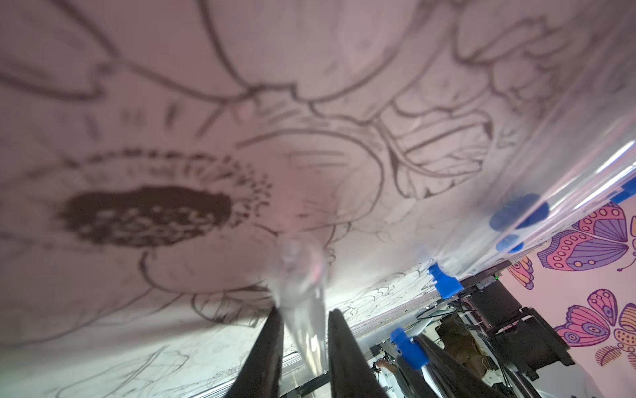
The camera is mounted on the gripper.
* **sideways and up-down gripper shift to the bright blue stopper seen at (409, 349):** 5.8 cm right / 4.3 cm down
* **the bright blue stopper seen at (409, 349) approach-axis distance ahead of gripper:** 1.4 cm
